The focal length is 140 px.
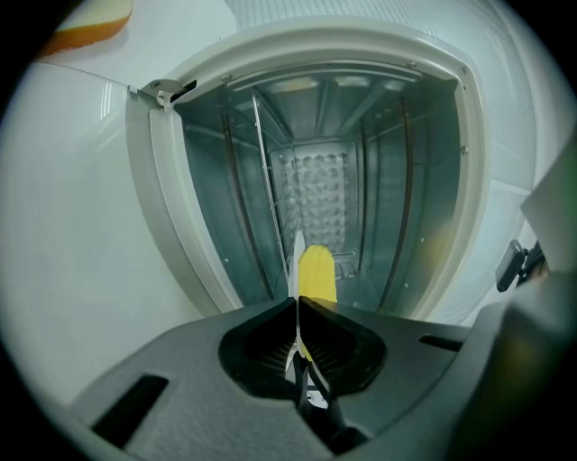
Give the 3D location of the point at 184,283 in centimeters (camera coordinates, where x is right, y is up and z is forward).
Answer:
(-10.1, -4.9, 10.2)

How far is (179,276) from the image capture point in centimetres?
9.9

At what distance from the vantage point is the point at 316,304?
8.6 centimetres

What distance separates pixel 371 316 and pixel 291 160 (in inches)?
11.42

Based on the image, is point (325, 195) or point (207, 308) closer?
point (207, 308)

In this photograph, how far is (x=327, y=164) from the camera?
264 millimetres

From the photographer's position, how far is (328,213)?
309 mm

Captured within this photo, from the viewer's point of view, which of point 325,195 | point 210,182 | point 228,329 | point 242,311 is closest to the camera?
point 228,329

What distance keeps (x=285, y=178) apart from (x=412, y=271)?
282 millimetres

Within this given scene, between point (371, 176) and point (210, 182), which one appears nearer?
point (210, 182)

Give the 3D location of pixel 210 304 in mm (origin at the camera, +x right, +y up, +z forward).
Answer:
(-90, -82, 125)

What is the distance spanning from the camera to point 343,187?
279 mm

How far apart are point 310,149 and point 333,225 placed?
177mm

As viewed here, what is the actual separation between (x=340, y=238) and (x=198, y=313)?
310 millimetres

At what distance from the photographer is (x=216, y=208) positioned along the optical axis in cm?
12.1

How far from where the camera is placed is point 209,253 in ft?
0.36

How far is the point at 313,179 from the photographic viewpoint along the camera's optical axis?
0.28 meters
